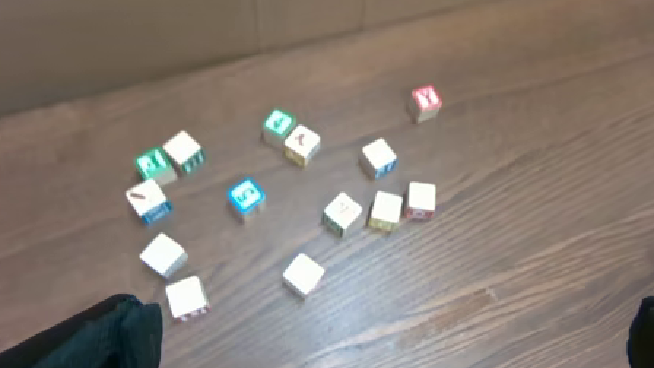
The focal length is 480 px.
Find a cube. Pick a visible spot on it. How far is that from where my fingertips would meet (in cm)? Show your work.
Where the fingertips would meet: at (372, 322), depth ≈ 9.5 cm
Cube: at (189, 301), depth ≈ 44.5 cm
Ahead = object depth - fingertip depth = 44.5 - 9.5 = 35.0 cm
Right of the fingertips ≈ -17.6 cm
Down from the fingertips ≈ 10.5 cm
Straight-line distance = sqrt(ahead^2 + right^2 + down^2) = sqrt(35.0^2 + (-17.6)^2 + 10.5^2) = 40.6 cm
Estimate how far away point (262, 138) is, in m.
0.572
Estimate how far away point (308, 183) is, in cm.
55.4
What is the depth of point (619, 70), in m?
0.715
